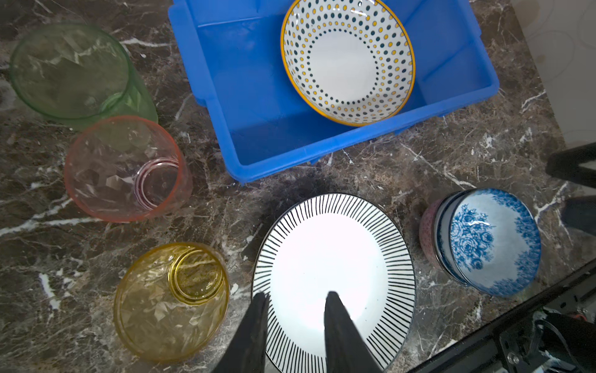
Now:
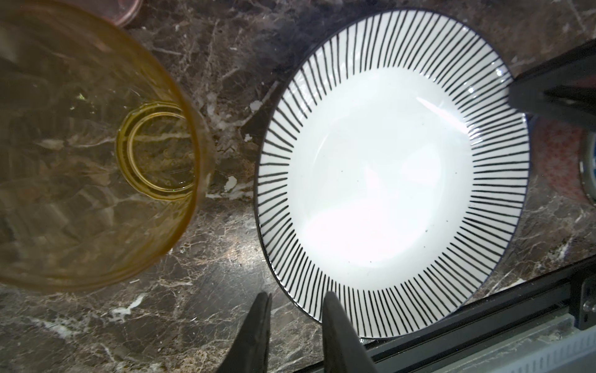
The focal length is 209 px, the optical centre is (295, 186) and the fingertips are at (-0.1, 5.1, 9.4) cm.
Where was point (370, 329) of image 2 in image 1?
out of view
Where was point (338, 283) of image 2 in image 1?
[307, 353]
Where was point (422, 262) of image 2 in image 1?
[365, 332]
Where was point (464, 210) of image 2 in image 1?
[386, 291]
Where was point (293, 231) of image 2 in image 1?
[275, 317]
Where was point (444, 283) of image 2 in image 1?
[380, 347]
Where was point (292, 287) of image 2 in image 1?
[274, 357]
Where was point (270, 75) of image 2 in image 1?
[258, 220]
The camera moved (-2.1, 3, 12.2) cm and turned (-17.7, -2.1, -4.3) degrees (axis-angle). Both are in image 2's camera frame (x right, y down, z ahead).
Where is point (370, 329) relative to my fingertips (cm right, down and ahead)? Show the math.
Same point in image 1: out of view, so can't triangulate
Depth ≈ 15.0 cm
Right of the camera ≈ 5.4 cm
Down from the camera ≈ 9.6 cm
From the fingertips = (right, down, depth) - fingertips = (5.4, 9.6, 15.0) - (-0.1, 5.1, 9.4) = (5.5, 4.5, 5.6) cm
Between the fingers? no
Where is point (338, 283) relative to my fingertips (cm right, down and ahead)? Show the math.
Same point in image 1: (307, 353)
Lens distortion: small
With the camera's turn undone = (307, 353) rotated by (17.7, 2.1, 4.3) degrees = (304, 267)
Parallax in x = 304 - 338 = -34 px
Pixels from centre = 304 - 295 = 9 px
Depth = (focal length · move right - pixels from centre · move ahead) / parallax = (209 · (-2.1) - 9 · 12.2) / (-34) = (-438.9 - 109.8) / (-34) = -548.7 / (-34) = 16.1 cm
Right of the camera ≈ 3.4 cm
Down from the camera ≈ 7.0 cm
From the fingertips = (right, down, depth) - fingertips = (3.4, 7.0, 16.1) - (-0.1, 5.1, 9.4) = (3.5, 1.9, 6.7) cm
Between the fingers? no
